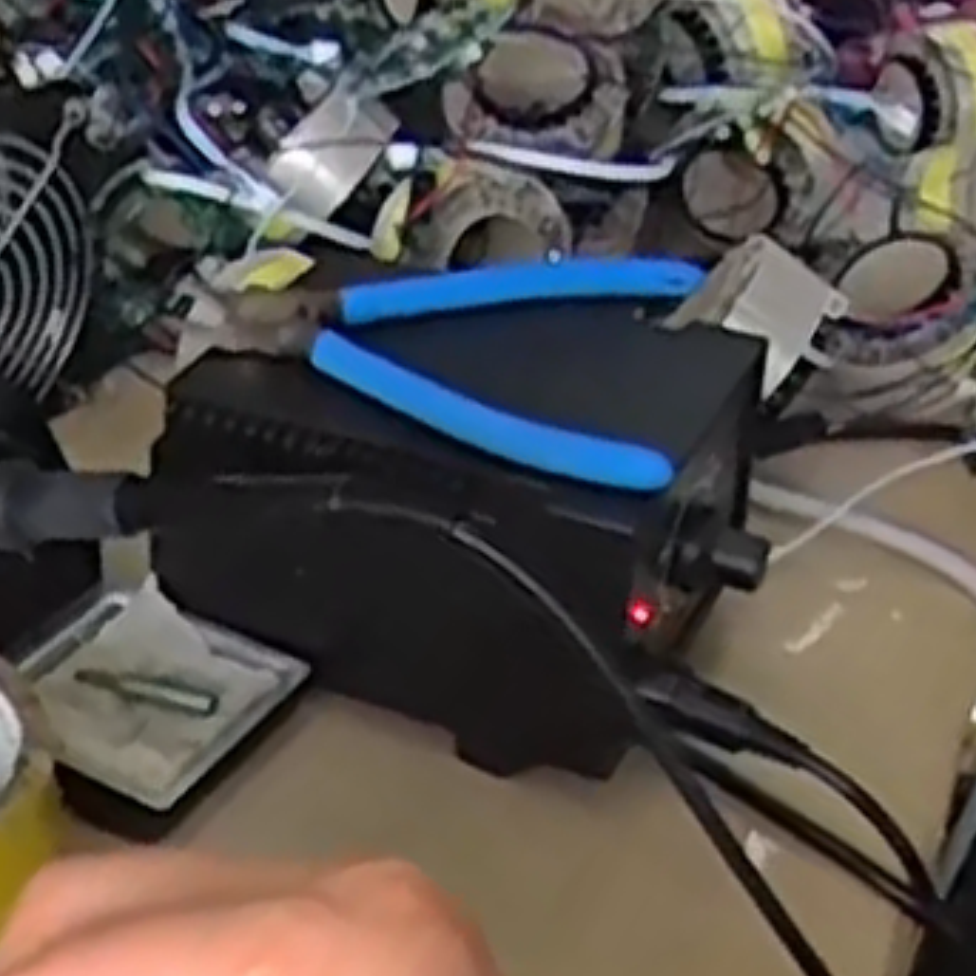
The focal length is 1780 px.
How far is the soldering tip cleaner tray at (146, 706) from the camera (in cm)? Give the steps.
Edge pixels: (264, 645), (90, 820)
Physical span across the view ≈ 6.6 cm
Span in pixels = sqrt((264 - 90)^2 + (820 - 645)^2) = 247 px
Depth = focal length * physical span / span in pixels = 1780 * 6.6 / 247 = 47.6 cm
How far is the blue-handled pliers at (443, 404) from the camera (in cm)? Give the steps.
Edge pixels: (201, 297), (674, 476)
Physical span across the view ≈ 13.9 cm
Span in pixels = sqrt((674 - 201)^2 + (476 - 297)^2) = 506 px
Depth = focal length * physical span / span in pixels = 1780 * 13.9 / 506 = 48.9 cm
